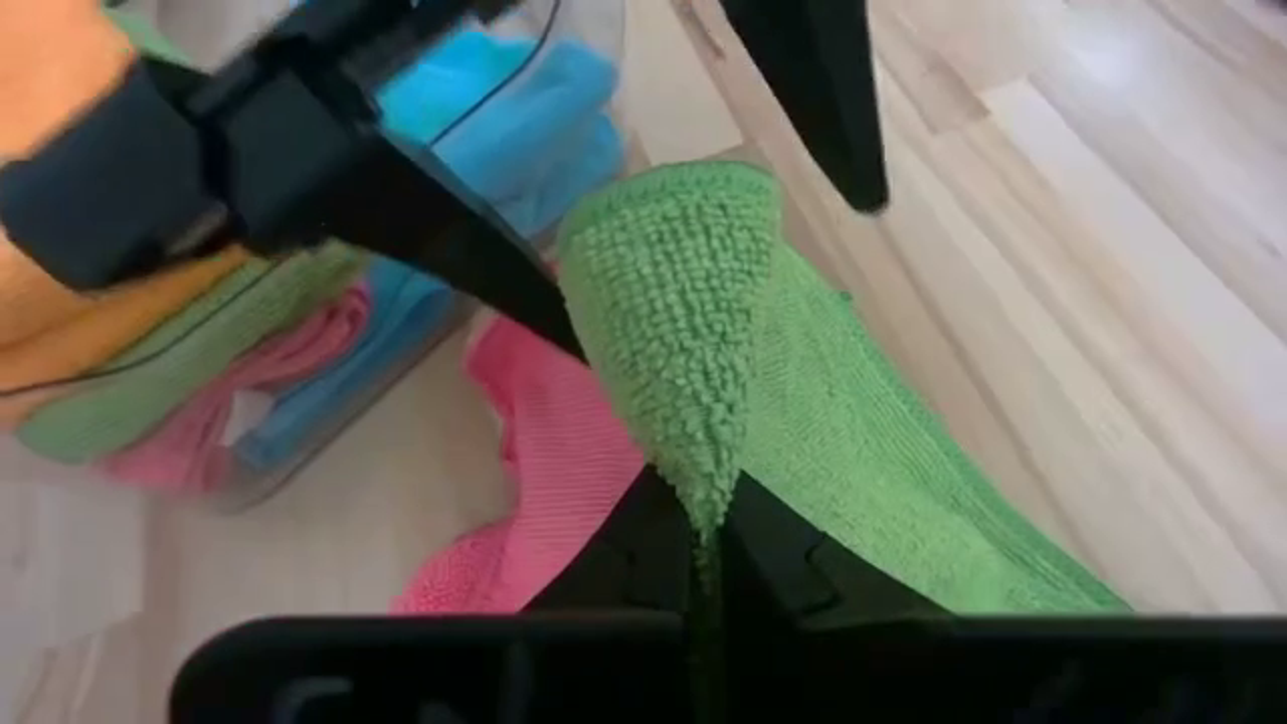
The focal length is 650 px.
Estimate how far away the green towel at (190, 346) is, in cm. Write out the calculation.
Real size: about 2.0 cm
Opposite edges: (171, 318), (213, 378)
Size in pixels = sqrt((213 - 171)^2 + (378 - 318)^2) = 73 px
Depth = focal length * real size / size in pixels = 650 * 2.0 / 73 = 17.8 cm
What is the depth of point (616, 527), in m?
0.08
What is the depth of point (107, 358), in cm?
16.6
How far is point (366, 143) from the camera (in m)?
0.11
